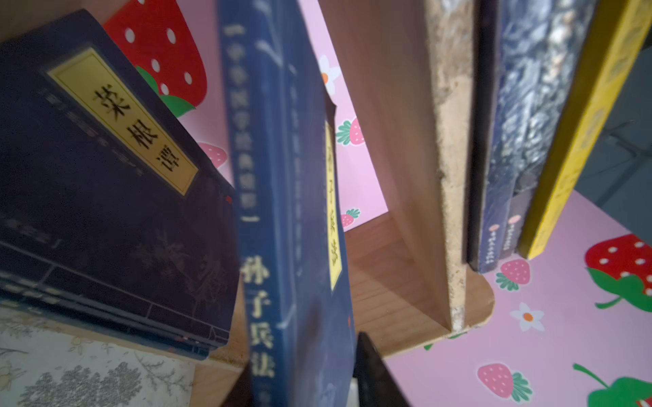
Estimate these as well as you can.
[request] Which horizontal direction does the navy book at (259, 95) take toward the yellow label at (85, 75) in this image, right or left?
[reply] left
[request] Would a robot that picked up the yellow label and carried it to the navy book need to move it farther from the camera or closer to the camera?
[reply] closer
